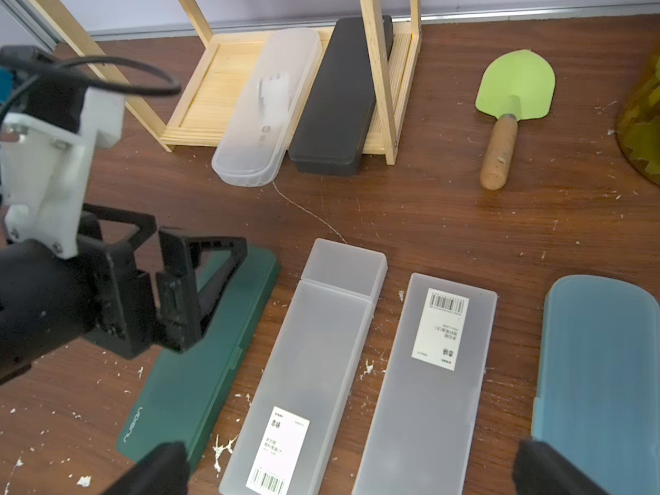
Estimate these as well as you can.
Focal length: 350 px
**Question:** Going by the picture from the wrist, should the gripper shift up or shift down to point at the black case at pixel (326, 145)?
**Answer:** Up

**Question:** Shift the hand to face the green trowel at pixel (519, 80): how much over and up or down?
**Answer:** Right: 0.194 m, then up: 0.081 m

**Question:** To grab the black case at pixel (326, 145), do I steer left or right?
**Answer:** Left

**Question:** whats the distance gripper tips -> the teal case at pixel (600, 397)
**Answer:** Approximately 0.239 m

**Question:** How far ahead along the tool axis is the black case at pixel (326, 145) from the TCP?
**Answer:** Approximately 0.310 m

